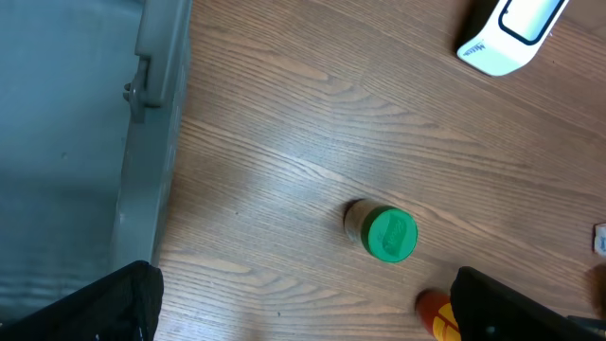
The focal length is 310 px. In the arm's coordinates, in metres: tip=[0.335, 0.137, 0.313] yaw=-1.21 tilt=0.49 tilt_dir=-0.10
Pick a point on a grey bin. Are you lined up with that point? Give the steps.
Grey bin: at (89, 141)
Where the gripper would land: (247, 190)
Offset right in the image ≈ -0.185 m
Offset up in the image ≈ 0.060 m
Image right, in the arm's axes = (cos(yaw), sin(yaw)) = (cos(-1.21), sin(-1.21)) = (0.353, -0.936)
Image up, in the arm's axes = (-sin(yaw), cos(yaw)) = (0.936, 0.353)
Move = offset right × image right + offset up × image up = -0.185 × (0.353, -0.936) + 0.060 × (0.936, 0.353) = (-0.009, 0.194) m
New position = tip + move = (0.335, 0.137) + (-0.009, 0.194) = (0.326, 0.331) m
Distance to move = √((-0.009)² + 0.194²) = 0.194 m
Lined up (within 0.02 m)? 0.194 ≥ 0.02, so no
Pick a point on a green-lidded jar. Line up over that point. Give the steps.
Green-lidded jar: at (380, 225)
Where the gripper would land: (247, 190)
Offset right in the image ≈ 0.149 m
Offset up in the image ≈ -0.036 m
Image right, in the arm's axes = (cos(yaw), sin(yaw)) = (cos(-1.21), sin(-1.21)) = (0.353, -0.936)
Image up, in the arm's axes = (-sin(yaw), cos(yaw)) = (0.936, 0.353)
Move = offset right × image right + offset up × image up = 0.149 × (0.353, -0.936) + (-0.036) × (0.936, 0.353) = (0.019, -0.152) m
New position = tip + move = (0.335, 0.137) + (0.019, -0.152) = (0.354, -0.015) m
Distance to move = √(0.019² + (-0.152)²) = 0.153 m
Lined up to begin with (within 0.02 m)? 0.153 ≥ 0.02, so no
